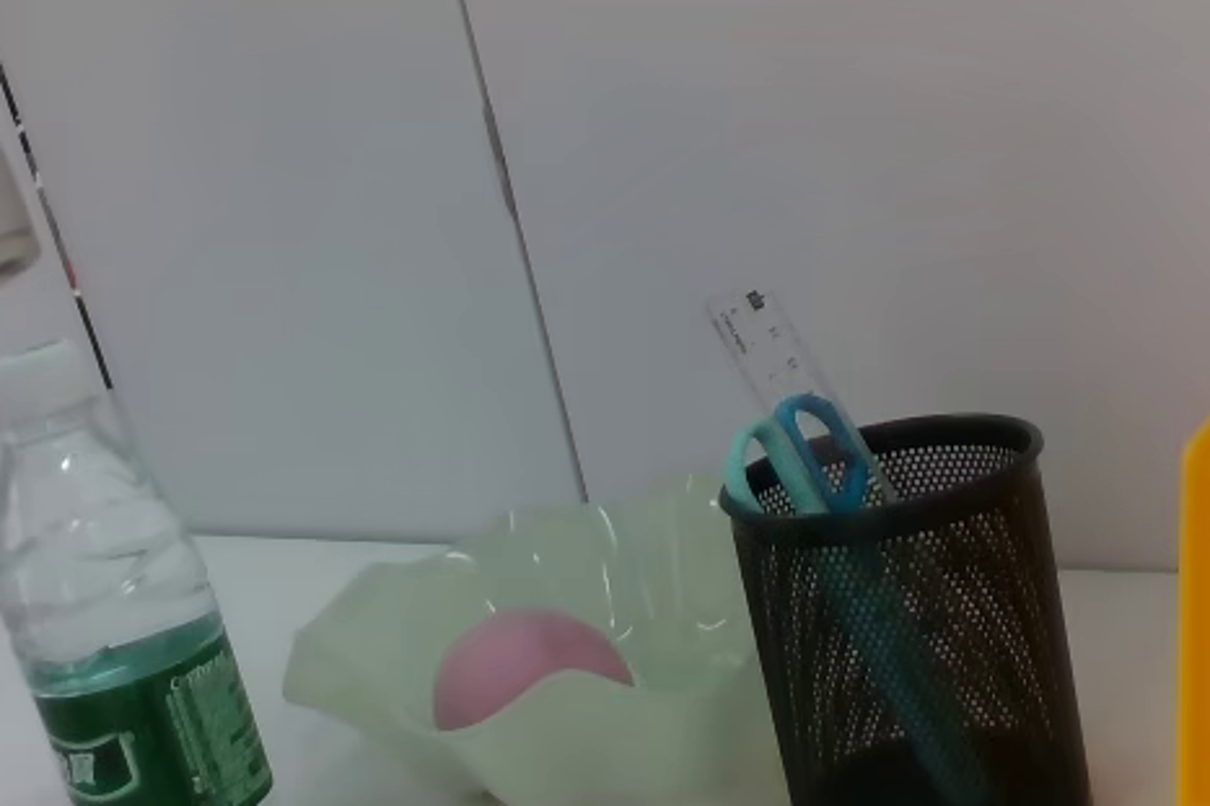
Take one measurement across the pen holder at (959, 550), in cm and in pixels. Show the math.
Physical size ≈ 7.8 cm
Opposite edges: (763, 677), (1064, 635)
Size in pixels = √((1064 − 763)² + (677 − 635)²) = 304 px
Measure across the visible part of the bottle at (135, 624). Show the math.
Physical size ≈ 5.8 cm
Opposite edges: (21, 663), (213, 599)
Size in pixels = √((213 − 21)² + (663 − 599)²) = 202 px
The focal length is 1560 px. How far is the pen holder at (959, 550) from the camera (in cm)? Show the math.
Distance = focal length × physical size ÷ size in pixels = 1560 × 7.8 ÷ 304 = 40.0 cm
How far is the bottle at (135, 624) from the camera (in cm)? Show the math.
Distance = focal length × physical size ÷ size in pixels = 1560 × 5.8 ÷ 202 = 44.8 cm
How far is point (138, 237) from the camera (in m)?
0.92
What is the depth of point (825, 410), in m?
0.43
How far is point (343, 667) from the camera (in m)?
0.54
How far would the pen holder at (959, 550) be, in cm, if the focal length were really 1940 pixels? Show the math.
Distance = focal length × physical size ÷ size in pixels = 1940 × 7.8 ÷ 304 = 49.8 cm
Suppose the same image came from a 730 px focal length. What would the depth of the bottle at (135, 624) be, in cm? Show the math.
Distance = focal length × physical size ÷ size in pixels = 730 × 5.8 ÷ 202 = 21.0 cm
